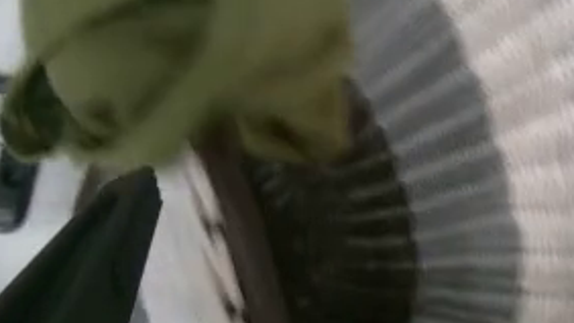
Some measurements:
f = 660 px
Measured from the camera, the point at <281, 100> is 26.3 cm away.
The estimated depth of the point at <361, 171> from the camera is 70.3 cm.
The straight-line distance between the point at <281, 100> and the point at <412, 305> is 45.0 cm.
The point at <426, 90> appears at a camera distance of 60.0 cm.
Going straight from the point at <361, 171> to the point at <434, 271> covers 13.4 cm.
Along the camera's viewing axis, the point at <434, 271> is 64.3 cm out.
